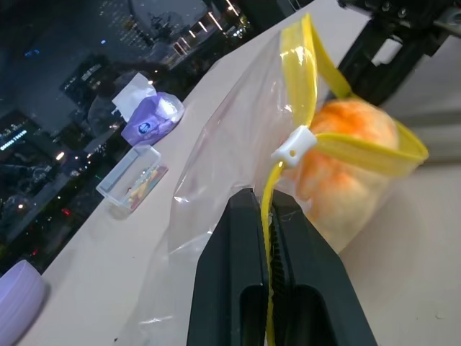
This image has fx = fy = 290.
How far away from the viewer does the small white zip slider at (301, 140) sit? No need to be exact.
Around 84 millimetres.

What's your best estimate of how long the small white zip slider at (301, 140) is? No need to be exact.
Around 12 millimetres.

